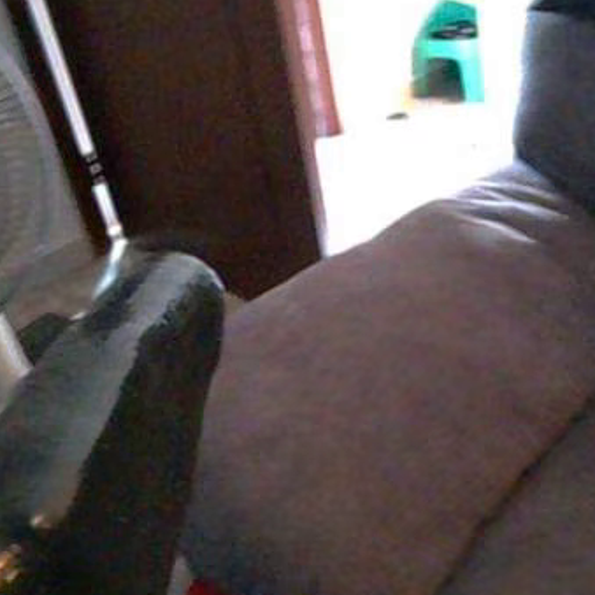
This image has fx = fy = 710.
Q1. With x growing to the right, is centre_x minus the seat cushion seen at <390, 390>'s x less than zero?
A1. yes

Q2. A person stands in front of the camera, facing it. Which of their hands, left or right, is nearer to the seat cushion seen at <390, 390>?
A2. left

